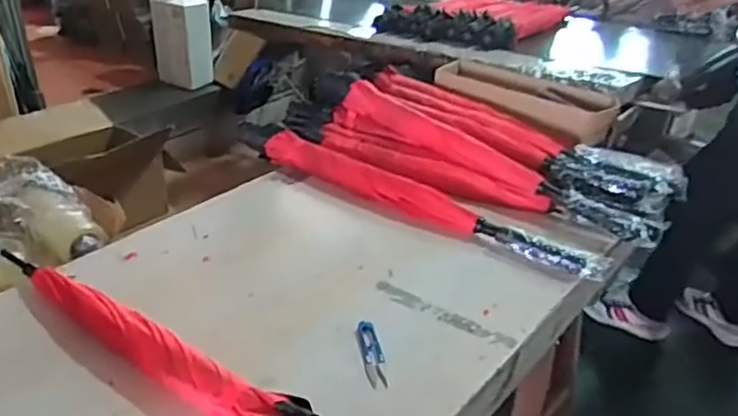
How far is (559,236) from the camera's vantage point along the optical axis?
1164mm

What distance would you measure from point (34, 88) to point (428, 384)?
1.902m

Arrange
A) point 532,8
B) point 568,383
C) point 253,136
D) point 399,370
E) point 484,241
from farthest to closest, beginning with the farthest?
point 532,8 > point 568,383 > point 253,136 > point 484,241 > point 399,370

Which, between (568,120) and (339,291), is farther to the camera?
(568,120)

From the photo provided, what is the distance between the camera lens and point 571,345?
1394 mm

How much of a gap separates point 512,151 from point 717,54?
1.070m

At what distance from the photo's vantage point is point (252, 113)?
2910 mm

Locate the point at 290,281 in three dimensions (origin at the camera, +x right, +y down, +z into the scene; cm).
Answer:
(-11.6, 10.8, 93.2)

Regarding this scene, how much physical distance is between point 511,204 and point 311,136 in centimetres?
41.7

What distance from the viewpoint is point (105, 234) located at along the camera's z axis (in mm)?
1370

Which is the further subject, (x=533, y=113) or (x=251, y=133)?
(x=533, y=113)

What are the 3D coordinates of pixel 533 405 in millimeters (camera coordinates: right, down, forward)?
(328, 401, 1326)

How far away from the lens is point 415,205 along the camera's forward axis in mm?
1167

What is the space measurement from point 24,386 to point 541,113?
1196mm

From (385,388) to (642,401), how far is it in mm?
1194

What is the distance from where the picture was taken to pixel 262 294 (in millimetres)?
904

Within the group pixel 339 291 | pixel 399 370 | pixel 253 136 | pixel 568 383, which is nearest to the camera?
pixel 399 370

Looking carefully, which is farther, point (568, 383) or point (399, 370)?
point (568, 383)

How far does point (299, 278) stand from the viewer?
94.1 centimetres

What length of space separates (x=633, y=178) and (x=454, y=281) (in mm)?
406

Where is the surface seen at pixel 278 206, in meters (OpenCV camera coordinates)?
(-0.164, -0.001, 1.158)

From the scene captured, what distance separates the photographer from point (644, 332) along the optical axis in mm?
1947

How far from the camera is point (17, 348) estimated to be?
2.535 feet
